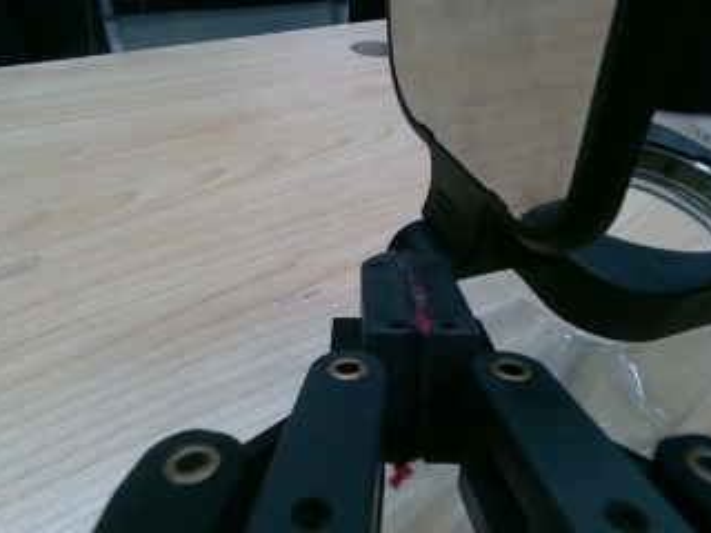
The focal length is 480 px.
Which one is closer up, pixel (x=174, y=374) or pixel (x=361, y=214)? Pixel (x=174, y=374)
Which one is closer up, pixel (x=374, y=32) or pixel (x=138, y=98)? Pixel (x=138, y=98)
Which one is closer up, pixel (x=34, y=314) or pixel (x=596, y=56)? Pixel (x=596, y=56)
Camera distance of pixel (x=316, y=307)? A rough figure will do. 20 centimeters
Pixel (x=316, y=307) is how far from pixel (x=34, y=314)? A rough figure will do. 11 centimeters
